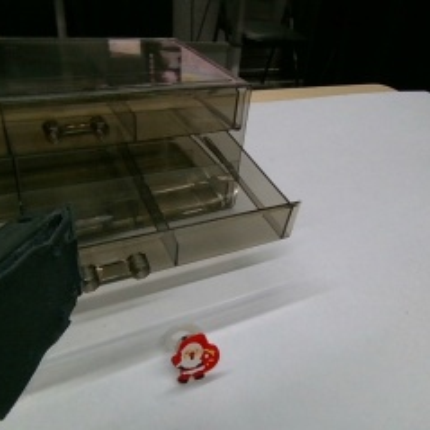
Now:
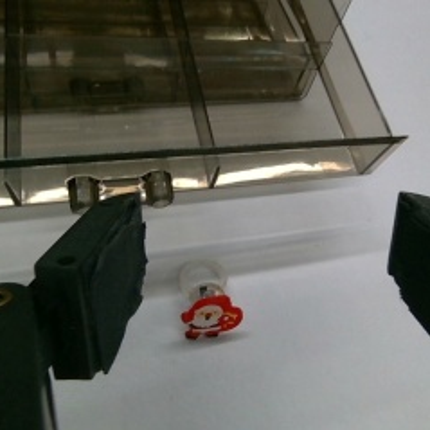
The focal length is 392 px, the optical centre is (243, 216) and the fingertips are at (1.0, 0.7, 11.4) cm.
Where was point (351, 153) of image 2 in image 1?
[268, 222]
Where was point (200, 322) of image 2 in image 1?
[187, 363]
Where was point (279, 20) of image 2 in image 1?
[203, 158]
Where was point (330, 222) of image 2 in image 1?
[273, 282]
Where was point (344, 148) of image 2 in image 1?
[260, 217]
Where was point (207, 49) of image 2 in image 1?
[156, 180]
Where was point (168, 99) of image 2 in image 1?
[132, 225]
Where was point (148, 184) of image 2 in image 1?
[131, 263]
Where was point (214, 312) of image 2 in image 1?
[196, 351]
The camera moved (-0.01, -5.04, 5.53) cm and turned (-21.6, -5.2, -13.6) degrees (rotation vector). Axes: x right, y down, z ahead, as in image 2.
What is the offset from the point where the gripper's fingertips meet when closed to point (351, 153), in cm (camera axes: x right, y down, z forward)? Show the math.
In image 1: (268, 222)
Lens distortion: small
Corrected for the turn = (268, 222) rotated by (21.6, 5.2, 13.6) degrees = (323, 79)
Shift in y = 79 - 153 = -74 px
Pixels from centre = 79 - 216 = -137 px
Depth = (focal length × move down - pixels from centre × move ahead) / shift = (392 × (-5.04) - (-137) × 5.53) / (-74) = (-1975.68 - (-757.61)) / (-74) = -1218.07 / (-74) = 16.5 cm
Right of the camera = (x - centre x) × depth / focal length = (351 - 243) × 16.5 / 392 = 4.5 cm
Down from the camera = (y - centre y) × depth / focal length = (153 - 216) × 16.5 / 392 = -2.7 cm
Offset = (right, down, depth) - fingertips = (4.5, -2.7, 16.5) - (1.0, 0.7, 11.4) = (3.5, -3.4, 5.1) cm
Would closing now pinch that exact spot? no
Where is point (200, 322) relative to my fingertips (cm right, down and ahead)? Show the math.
In image 1: (187, 363)
Lens distortion: small
Corrected for the turn = (187, 363) rotated by (21.6, 5.2, 13.6) degrees = (211, 198)
Shift in y = 198 - 322 = -124 px
Pixels from centre = 198 - 216 = -18 px
Depth = (focal length × move down - pixels from centre × move ahead) / shift = (392 × (-5.04) - (-18) × 5.53) / (-124) = (-1975.68 - (-99.54)) / (-124) = -1876.14 / (-124) = 15.1 cm
Right of the camera = (x - centre x) × depth / focal length = (200 - 243) × 15.1 / 392 = -1.7 cm
Down from the camera = (y - centre y) × depth / focal length = (322 - 216) × 15.1 / 392 = 4.1 cm
Offset = (right, down, depth) - fingertips = (-1.7, 4.1, 15.1) - (1.0, 0.7, 11.4) = (-2.7, 3.4, 3.7) cm
Would closing now pinch that exact spot? no
